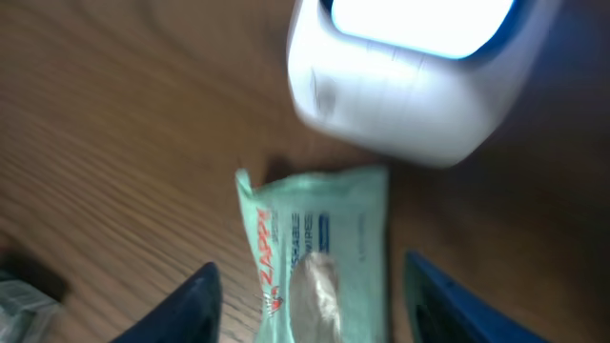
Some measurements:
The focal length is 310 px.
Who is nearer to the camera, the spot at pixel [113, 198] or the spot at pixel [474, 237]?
the spot at pixel [474, 237]
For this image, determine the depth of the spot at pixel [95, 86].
218 mm
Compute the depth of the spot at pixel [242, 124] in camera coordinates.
191 mm
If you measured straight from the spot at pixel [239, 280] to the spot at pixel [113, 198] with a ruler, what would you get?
100 mm
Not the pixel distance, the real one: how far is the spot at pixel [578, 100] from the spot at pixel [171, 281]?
243 mm
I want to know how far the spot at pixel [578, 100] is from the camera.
158 mm
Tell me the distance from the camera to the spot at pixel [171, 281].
182 mm
